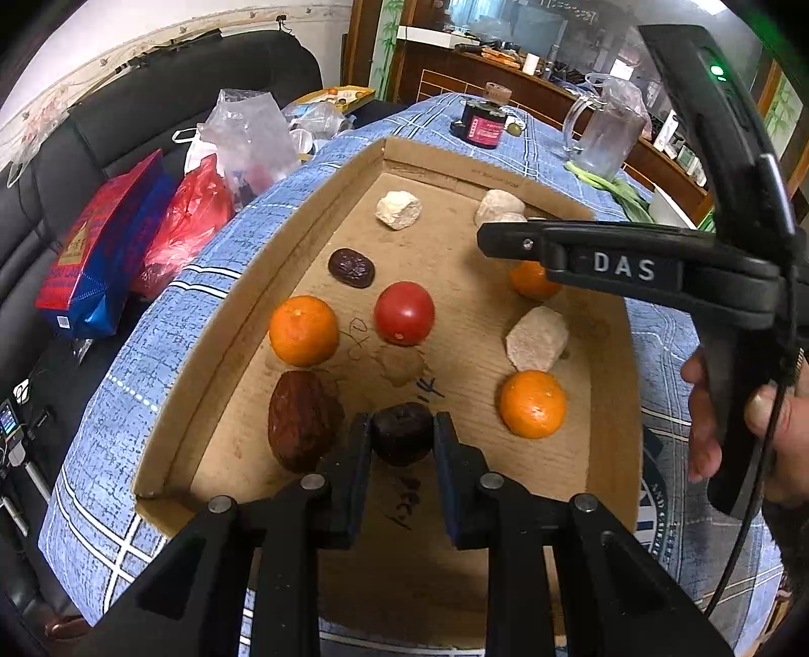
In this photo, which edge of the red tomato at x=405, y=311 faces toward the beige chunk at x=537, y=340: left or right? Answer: right
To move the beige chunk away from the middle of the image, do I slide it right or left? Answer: right
